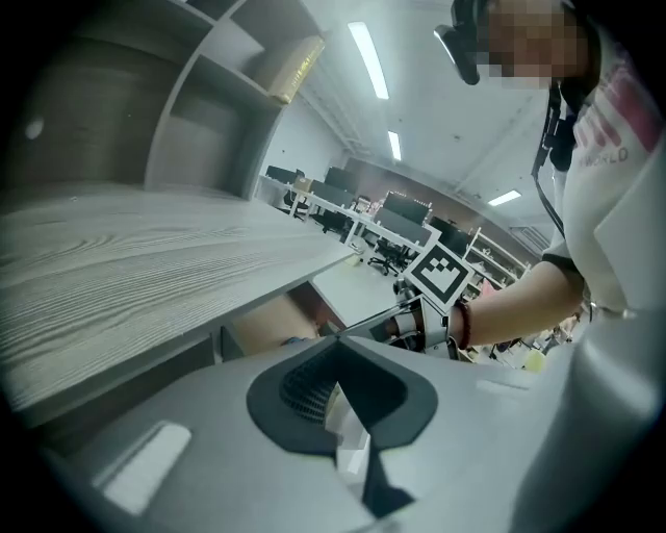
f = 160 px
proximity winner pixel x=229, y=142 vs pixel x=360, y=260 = pixel x=229, y=142
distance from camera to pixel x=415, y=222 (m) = 1.95
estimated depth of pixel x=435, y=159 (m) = 2.89
